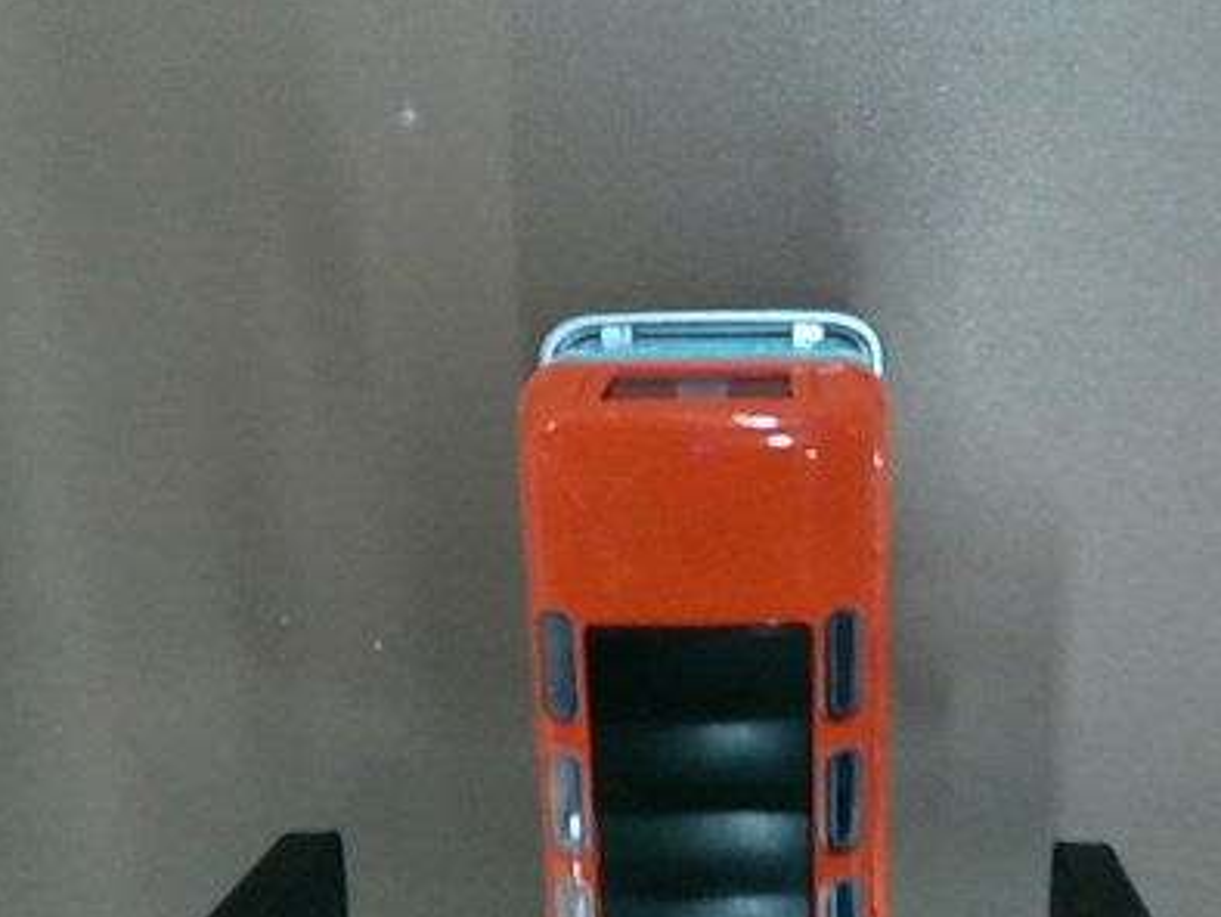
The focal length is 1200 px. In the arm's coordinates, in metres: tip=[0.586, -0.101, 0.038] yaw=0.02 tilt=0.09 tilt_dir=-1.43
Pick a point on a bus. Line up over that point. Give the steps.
Bus: at (711, 807)
Going straight down, the gripper lands at: (709, 871)
Error right in the picture ≈ 0.001 m
Error up in the picture ≈ 0.020 m
Picture right, in the arm's axes = (cos(yaw), sin(yaw)) = (cos(0.02), sin(0.02)) = (1.000, 0.020)
Picture up, in the arm's axes = (-sin(yaw), cos(yaw)) = (-0.020, 1.000)
Move = error right · picture right + error up · picture up = 0.001 · (1.000, 0.020) + 0.020 · (-0.020, 1.000) = (0.001, 0.020) m
Target = tip + move = (0.586, -0.101) + (0.001, 0.020) = (0.587, -0.081) m
Distance to move = √(0.001² + 0.020²) = 0.02002 m
Already lined up (within 0.02 m)? 0.02002 ≥ 0.02, so no
